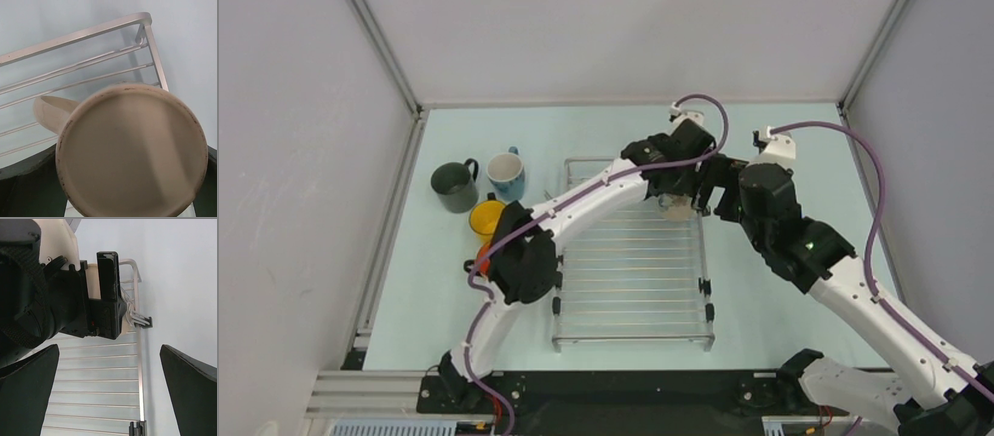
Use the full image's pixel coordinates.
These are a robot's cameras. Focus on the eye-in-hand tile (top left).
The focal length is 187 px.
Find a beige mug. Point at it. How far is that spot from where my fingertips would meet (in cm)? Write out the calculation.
Where the fingertips would meet: pixel (130, 138), depth: about 14.9 cm
Beige mug: pixel (131, 158), depth: about 9.1 cm
Forward = object depth - fingertip depth = 9.1 - 14.9 = -5.8 cm
Right of the fingertips: about 0.1 cm
Down from the fingertips: about 0.3 cm
Distance = sqrt(forward^2 + right^2 + down^2) = sqrt((-5.8)^2 + 0.1^2 + 0.3^2) = 5.8 cm
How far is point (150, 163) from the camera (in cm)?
9.2
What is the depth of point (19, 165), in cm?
8.6
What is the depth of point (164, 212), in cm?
9.5
